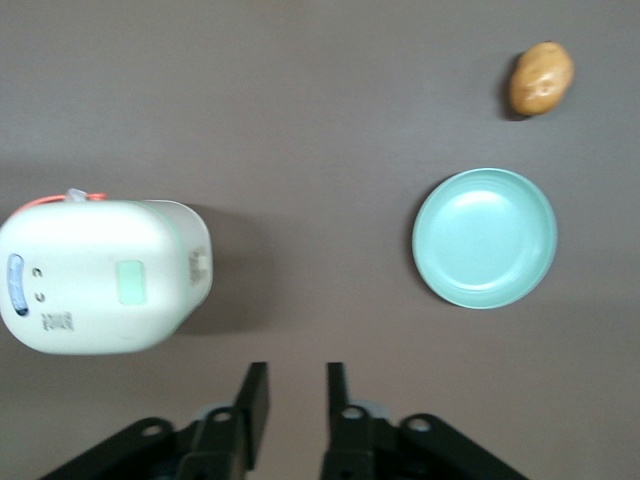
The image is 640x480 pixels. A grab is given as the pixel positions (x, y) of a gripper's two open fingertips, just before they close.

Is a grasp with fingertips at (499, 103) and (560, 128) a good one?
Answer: No

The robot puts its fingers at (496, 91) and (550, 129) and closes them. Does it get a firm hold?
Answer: No

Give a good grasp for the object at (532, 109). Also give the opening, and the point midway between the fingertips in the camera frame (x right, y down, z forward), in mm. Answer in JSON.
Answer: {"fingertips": [[507, 68], [564, 97]], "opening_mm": 86, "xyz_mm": [281, -210, 507]}

